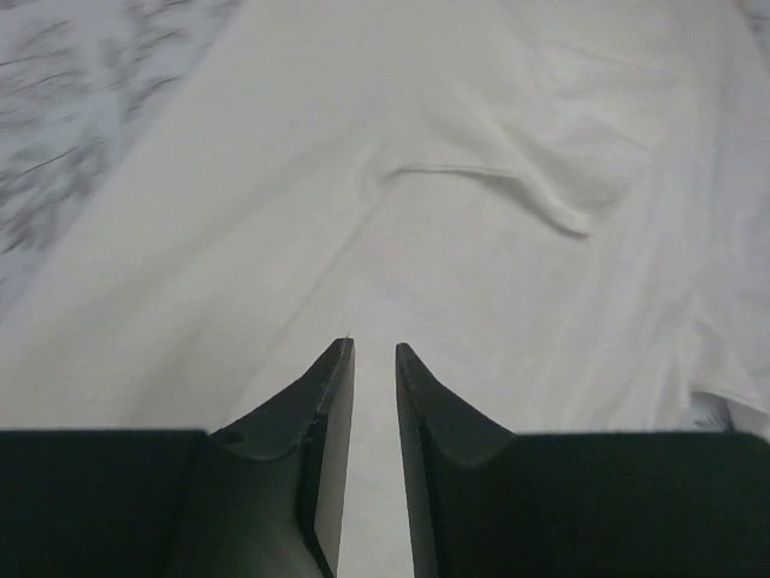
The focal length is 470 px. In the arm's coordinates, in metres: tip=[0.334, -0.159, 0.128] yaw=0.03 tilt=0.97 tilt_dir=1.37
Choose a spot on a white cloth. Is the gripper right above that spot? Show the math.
White cloth: at (367, 174)
Going straight down, the gripper lands at: (307, 337)
Gap right in the image ≈ 0.033 m
Gap up in the image ≈ 0.093 m
Image right, in the arm's axes = (cos(yaw), sin(yaw)) = (cos(0.03), sin(0.03)) = (1.000, 0.030)
Image up, in the arm's axes = (-sin(yaw), cos(yaw)) = (-0.030, 1.000)
Move = gap right × image right + gap up × image up = 0.033 × (1.000, 0.030) + 0.093 × (-0.030, 1.000) = (0.030, 0.094) m
Target = tip + move = (0.334, -0.159) + (0.030, 0.094) = (0.364, -0.065) m
Distance to move = √(0.030² + 0.094²) = 0.099 m
Lined up (within 0.02 m)? 0.099 ≥ 0.02, so no
